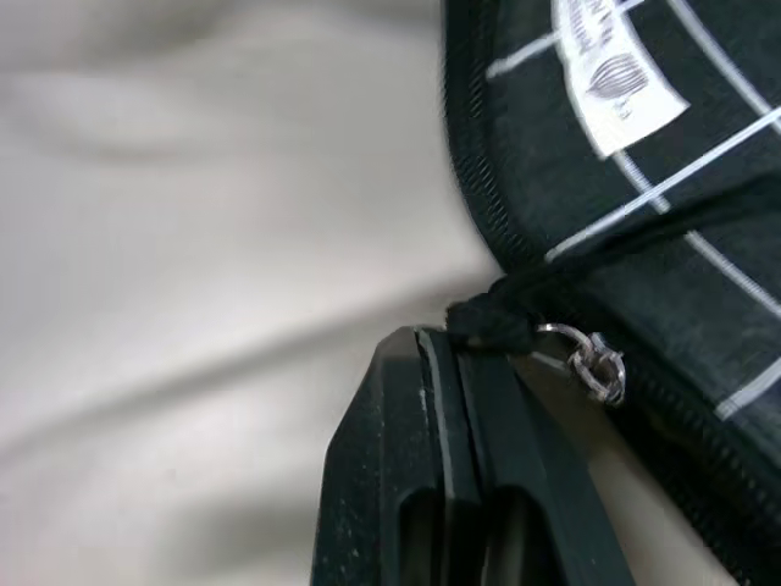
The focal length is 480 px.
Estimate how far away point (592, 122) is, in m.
0.109
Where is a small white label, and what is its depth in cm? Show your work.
Pixel: (622, 98)
Opposite edges: (567, 87), (641, 44)
Span in the image = √((641 - 567)² + (87 - 44)²) = 86 px
Real span ≈ 1.9 cm
Distance from the camera = focal length · real span / span in the image = 480 · 1.9 / 86 = 10.6 cm
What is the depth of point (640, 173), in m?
0.104
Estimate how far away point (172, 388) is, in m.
0.111
